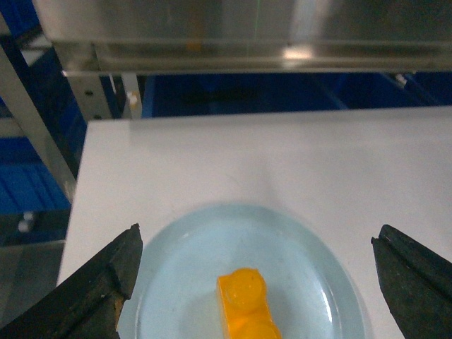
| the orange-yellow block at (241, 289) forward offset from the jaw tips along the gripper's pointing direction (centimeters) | 4.1 |
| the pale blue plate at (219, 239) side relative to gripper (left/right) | left |
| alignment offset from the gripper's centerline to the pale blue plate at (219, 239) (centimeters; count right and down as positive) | [-1.8, 10.8] |
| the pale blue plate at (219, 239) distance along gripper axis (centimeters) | 11.6 |
